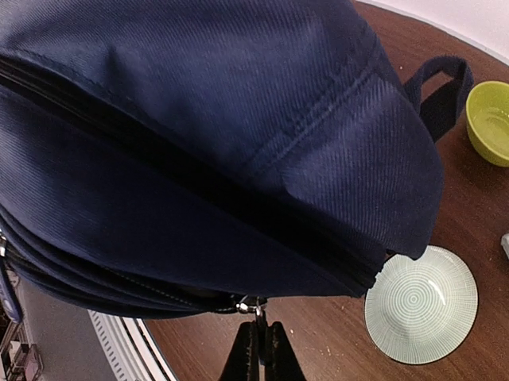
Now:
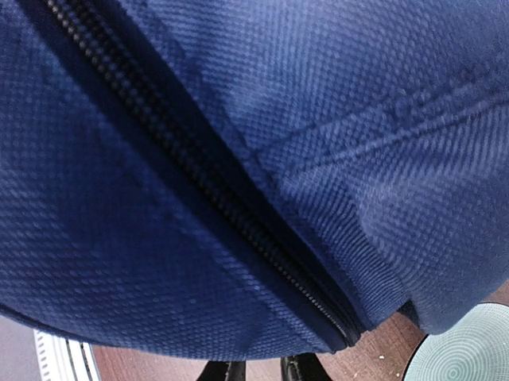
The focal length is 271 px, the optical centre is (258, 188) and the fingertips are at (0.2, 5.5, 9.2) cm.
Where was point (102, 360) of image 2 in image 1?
[159, 335]
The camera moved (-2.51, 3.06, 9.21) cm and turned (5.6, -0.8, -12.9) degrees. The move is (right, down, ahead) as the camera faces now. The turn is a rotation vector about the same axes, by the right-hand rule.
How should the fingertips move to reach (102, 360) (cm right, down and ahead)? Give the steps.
Same point in image 1: (159, 335)
Lens distortion: too large to triangulate
Depth by eye ≈ 22.9 cm
Right of the camera ≈ -17.8 cm
Down from the camera ≈ 19.7 cm
Offset = (right, down, depth) − fingertips = (-17.8, 19.7, 22.9) − (0.2, 5.5, 9.2) = (-18.0, 14.2, 13.7) cm
Between the fingers? no
